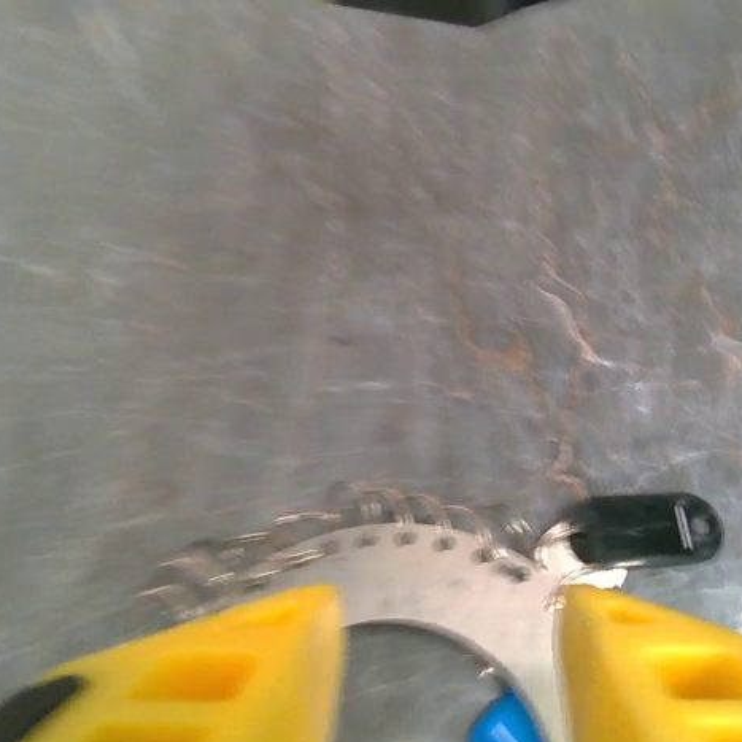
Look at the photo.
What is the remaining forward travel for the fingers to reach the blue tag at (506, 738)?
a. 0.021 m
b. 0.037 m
b
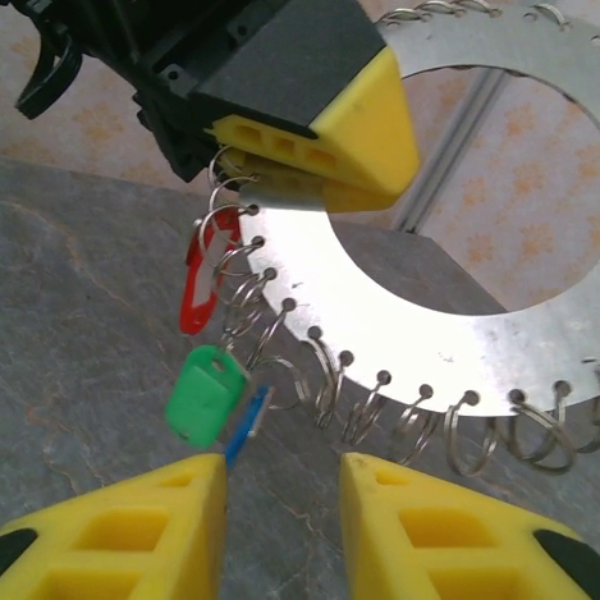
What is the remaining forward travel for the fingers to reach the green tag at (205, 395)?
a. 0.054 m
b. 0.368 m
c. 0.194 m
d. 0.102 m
a
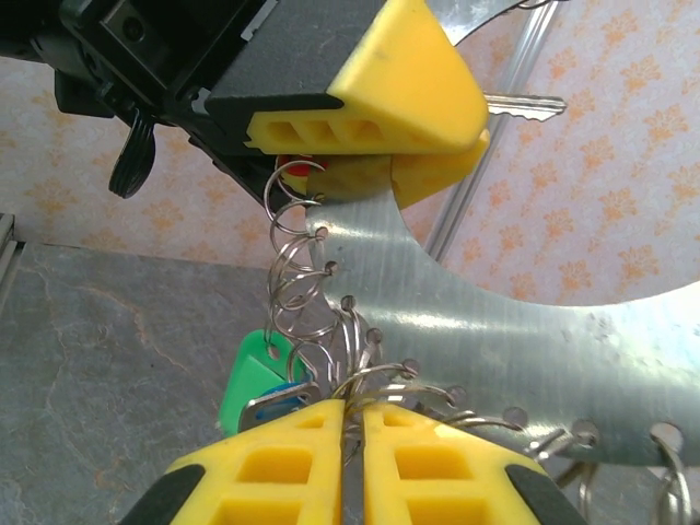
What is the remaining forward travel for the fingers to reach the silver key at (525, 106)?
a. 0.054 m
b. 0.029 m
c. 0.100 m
a
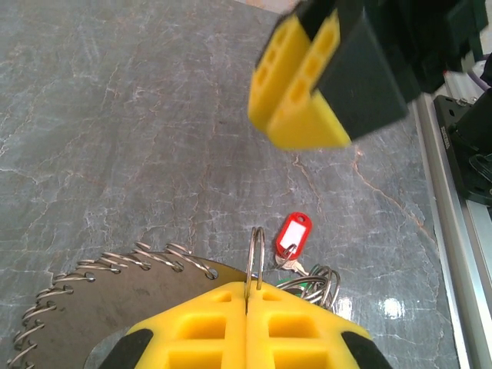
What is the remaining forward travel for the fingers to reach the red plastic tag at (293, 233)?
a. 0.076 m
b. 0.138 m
b
